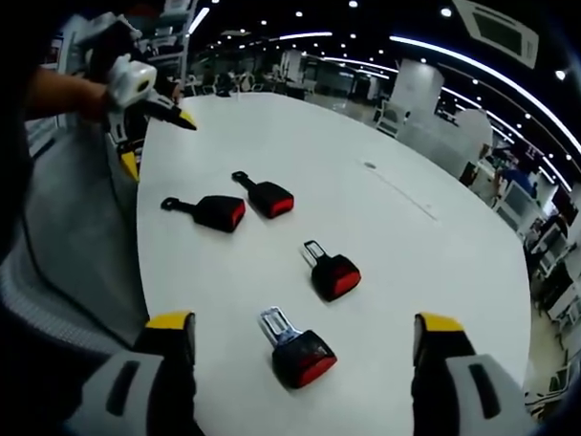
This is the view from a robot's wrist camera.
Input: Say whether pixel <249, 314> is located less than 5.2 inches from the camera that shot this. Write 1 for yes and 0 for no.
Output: 0
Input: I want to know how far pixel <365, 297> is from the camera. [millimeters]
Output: 232 millimeters
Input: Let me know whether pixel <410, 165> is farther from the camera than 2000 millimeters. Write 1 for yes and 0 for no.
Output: 0
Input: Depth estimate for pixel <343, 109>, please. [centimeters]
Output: 446.2 centimeters
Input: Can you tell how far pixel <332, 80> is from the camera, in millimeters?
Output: 4408 millimeters
